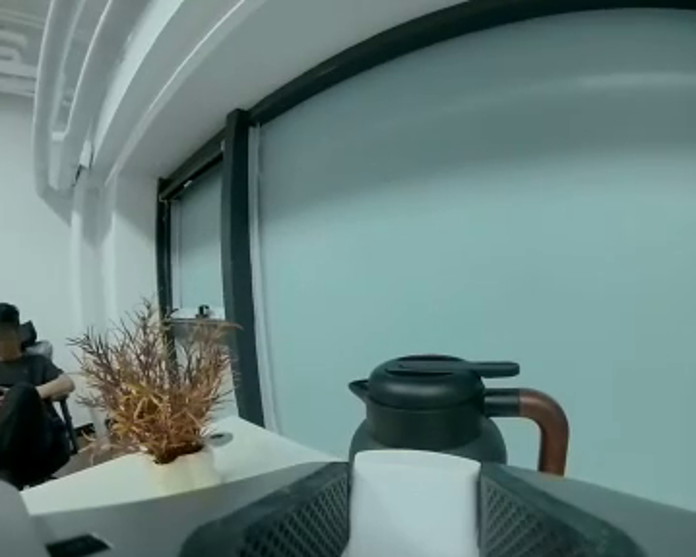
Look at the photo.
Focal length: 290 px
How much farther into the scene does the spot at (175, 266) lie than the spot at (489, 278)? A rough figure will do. Approx. 117 cm
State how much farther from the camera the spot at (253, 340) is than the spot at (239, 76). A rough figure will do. Approx. 24 cm
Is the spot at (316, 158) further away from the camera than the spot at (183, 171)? Nope
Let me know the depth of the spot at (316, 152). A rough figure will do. Approx. 99 cm
